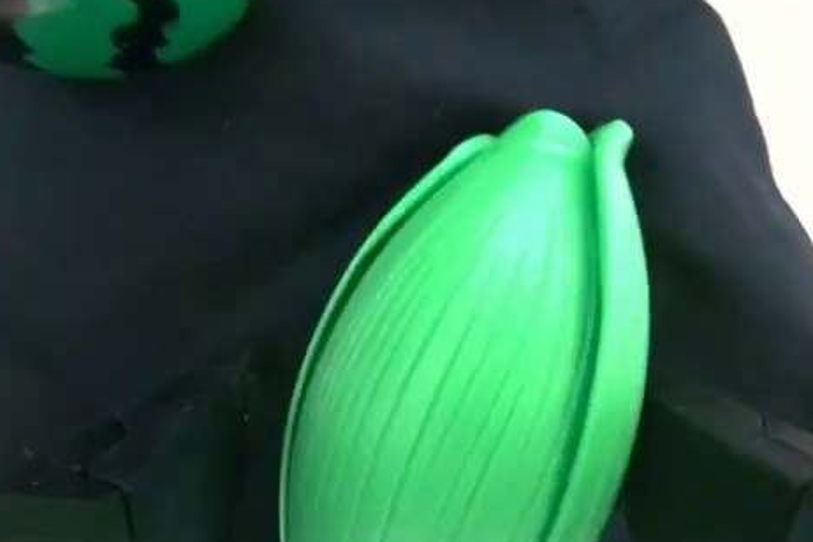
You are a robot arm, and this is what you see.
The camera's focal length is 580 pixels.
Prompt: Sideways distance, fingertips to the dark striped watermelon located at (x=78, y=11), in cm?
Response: left: 4.6 centimeters

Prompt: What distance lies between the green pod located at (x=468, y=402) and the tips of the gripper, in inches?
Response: approx. 1.1 inches

